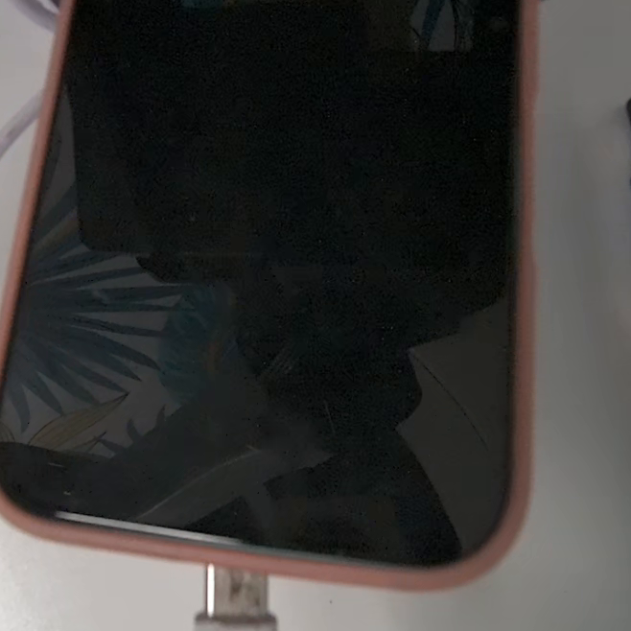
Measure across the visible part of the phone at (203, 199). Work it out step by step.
Physical span ≈ 6.1 cm
Edge pixels: (27, 197), (528, 205)
Span in pixels = sqrt((528 - 27)^2 + (205 - 197)^2) = 501 px
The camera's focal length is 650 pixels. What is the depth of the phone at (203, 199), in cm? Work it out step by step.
Depth = focal length * physical span / span in pixels = 650 * 6.1 / 501 = 7.9 cm
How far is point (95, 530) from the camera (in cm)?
7.4
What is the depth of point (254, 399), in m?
0.075
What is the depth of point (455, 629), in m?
0.186
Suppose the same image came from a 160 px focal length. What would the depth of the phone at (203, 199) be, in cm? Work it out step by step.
Depth = focal length * physical span / span in pixels = 160 * 6.1 / 501 = 1.9 cm
